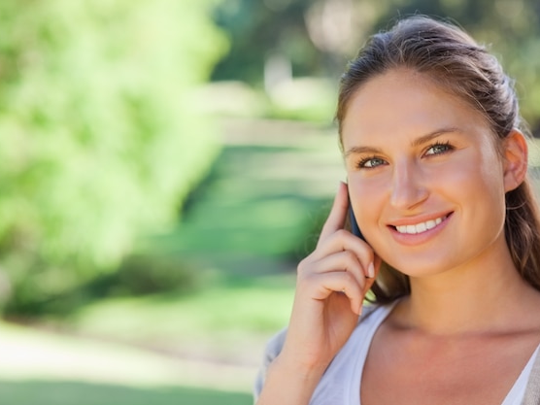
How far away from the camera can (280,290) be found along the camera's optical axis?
13.5 m

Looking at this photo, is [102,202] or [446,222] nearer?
[446,222]

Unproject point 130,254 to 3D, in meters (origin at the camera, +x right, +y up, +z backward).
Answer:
(-2.15, -0.81, -14.49)

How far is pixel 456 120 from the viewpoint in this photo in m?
1.79

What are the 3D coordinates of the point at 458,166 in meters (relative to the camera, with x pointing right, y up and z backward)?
(0.36, 0.07, -1.76)

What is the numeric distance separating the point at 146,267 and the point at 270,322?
3.23 metres

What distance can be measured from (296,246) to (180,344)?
4947 millimetres

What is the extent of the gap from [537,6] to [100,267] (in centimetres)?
1194

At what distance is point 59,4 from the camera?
10.0m

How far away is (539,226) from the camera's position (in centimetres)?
204

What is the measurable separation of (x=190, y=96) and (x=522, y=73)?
14006 mm

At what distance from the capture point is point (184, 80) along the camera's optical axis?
37.5 feet

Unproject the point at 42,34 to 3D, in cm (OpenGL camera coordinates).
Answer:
(-244, 180, -1006)

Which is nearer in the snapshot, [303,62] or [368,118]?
[368,118]

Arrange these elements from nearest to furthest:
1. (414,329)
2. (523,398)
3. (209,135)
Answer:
1. (523,398)
2. (414,329)
3. (209,135)

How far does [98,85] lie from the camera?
10117 mm

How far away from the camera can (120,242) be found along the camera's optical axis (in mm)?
11406

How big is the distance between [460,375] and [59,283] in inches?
442

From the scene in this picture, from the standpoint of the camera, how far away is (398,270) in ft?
6.70

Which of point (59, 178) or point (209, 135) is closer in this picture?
point (59, 178)

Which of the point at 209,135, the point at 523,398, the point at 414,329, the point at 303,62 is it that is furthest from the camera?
the point at 303,62

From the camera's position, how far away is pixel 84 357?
971cm

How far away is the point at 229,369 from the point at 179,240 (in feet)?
31.8
